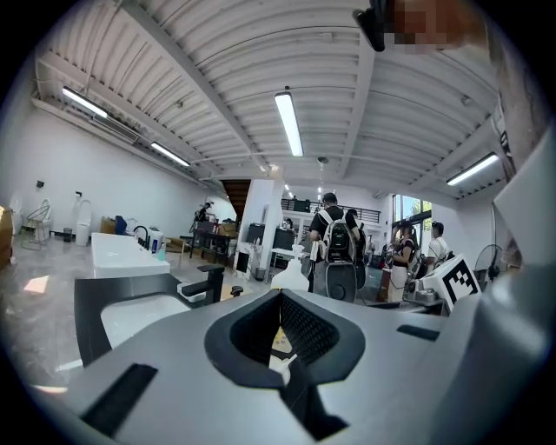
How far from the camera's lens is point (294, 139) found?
5.925ft

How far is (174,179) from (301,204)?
17.152 ft

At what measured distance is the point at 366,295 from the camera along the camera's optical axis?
8.362 feet

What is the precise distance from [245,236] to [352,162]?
3328mm

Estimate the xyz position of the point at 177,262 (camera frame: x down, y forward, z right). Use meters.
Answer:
(0.954, 2.683, -2.460)

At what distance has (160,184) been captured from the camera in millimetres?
3205

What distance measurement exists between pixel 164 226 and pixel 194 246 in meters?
1.342

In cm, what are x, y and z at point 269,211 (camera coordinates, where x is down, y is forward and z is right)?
(-29.3, 330.7, -21.5)

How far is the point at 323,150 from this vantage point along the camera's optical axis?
2.366 metres

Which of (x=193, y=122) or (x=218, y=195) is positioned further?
(x=218, y=195)

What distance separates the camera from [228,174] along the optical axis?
3.793 m

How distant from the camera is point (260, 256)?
3131 millimetres

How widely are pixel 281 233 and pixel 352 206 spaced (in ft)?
18.078

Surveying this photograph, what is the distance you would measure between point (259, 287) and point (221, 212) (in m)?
3.941

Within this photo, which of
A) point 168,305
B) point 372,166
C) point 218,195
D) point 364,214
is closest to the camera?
point 168,305

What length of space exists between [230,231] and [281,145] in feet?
8.803

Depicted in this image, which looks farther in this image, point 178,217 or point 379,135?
point 178,217

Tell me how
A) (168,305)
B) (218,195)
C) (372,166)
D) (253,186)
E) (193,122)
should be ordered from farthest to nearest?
(218,195), (253,186), (372,166), (193,122), (168,305)

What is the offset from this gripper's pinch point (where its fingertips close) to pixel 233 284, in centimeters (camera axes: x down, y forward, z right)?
(118.1, 230.1, -90.8)

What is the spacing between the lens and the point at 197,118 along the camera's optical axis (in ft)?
6.071

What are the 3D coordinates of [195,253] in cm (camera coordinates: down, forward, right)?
(97.0, 374.6, -263.5)

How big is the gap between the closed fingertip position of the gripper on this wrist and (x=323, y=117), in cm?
230.6

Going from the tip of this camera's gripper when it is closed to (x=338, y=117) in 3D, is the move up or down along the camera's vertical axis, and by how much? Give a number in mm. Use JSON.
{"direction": "up", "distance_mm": 1601}

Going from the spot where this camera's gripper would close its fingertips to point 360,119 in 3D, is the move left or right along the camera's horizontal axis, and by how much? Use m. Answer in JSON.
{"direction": "right", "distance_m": 1.051}

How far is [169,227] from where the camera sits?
12.172 ft

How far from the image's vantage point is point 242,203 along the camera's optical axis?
4778mm
